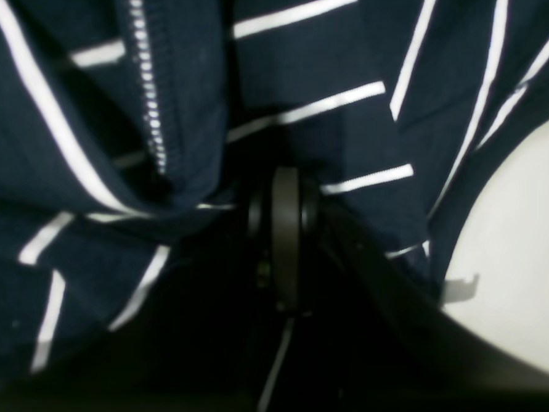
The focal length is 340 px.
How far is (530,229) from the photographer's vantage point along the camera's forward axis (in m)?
0.147

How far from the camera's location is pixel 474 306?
168 millimetres

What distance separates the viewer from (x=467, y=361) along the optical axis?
49 mm

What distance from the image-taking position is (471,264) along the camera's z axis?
152 mm

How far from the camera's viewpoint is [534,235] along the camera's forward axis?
15.0 centimetres

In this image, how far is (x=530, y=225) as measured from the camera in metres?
0.146

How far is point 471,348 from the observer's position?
0.170 feet
